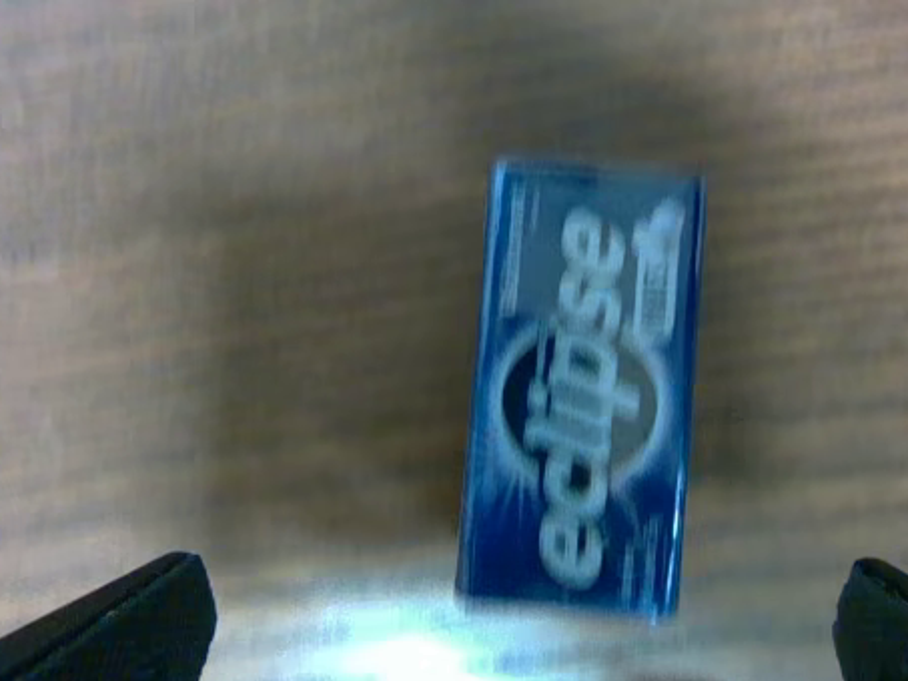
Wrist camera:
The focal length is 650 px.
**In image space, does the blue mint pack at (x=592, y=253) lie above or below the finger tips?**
above

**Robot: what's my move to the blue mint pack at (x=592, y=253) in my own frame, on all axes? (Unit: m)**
0.013 right; 0.040 up; 0.038 forward

